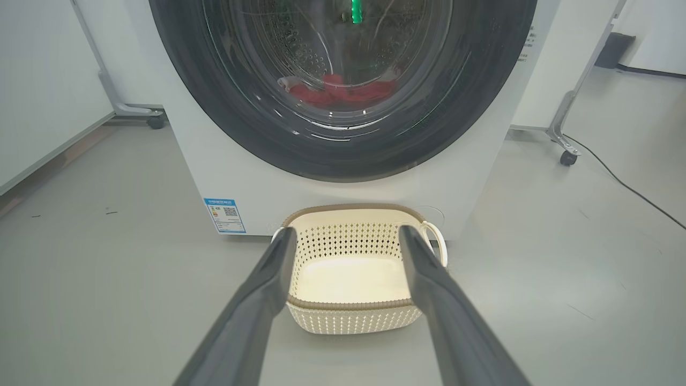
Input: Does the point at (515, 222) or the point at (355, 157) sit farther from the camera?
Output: The point at (515, 222)
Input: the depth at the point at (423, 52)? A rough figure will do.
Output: 37 cm
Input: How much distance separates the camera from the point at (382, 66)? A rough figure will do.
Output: 40 cm
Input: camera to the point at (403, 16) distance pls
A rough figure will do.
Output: 36 cm
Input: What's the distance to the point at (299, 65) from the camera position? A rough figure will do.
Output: 40 cm
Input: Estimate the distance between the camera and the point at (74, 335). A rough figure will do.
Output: 38 cm
